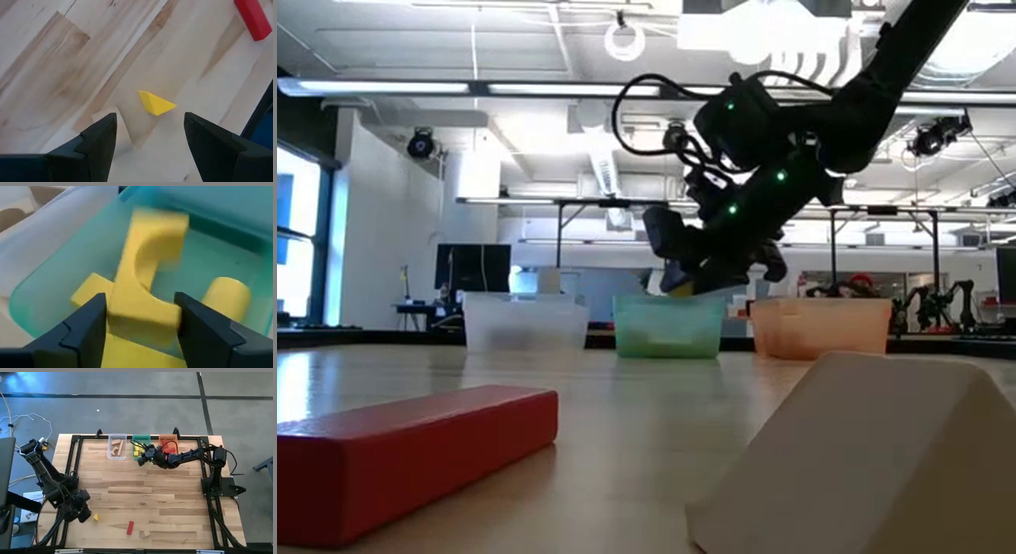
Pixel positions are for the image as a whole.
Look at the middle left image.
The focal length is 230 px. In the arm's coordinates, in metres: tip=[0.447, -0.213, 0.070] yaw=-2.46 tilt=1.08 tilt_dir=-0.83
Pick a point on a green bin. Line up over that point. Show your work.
Green bin: at (262, 204)
Going straight down, the gripper lands at: (146, 347)
Offset right in the picture ≈ 0.103 m
Offset up in the picture ≈ 0.099 m
Picture right, in the arm's axes = (cos(yaw), sin(yaw)) = (cos(-2.46), sin(-2.46)) = (-0.777, -0.630)
Picture up, in the arm's axes = (-sin(yaw), cos(yaw)) = (0.630, -0.777)
Move = offset right × picture right + offset up × picture up = 0.103 × (-0.777, -0.630) + 0.099 × (0.630, -0.777) = (-0.018, -0.142) m
Target = tip + move = (0.447, -0.213) + (-0.018, -0.142) = (0.429, -0.355) m
Distance to move = √((-0.018)² + (-0.142)²) = 0.143 m
Already lined up (within 0.02 m)? 0.143 ≥ 0.02, so no
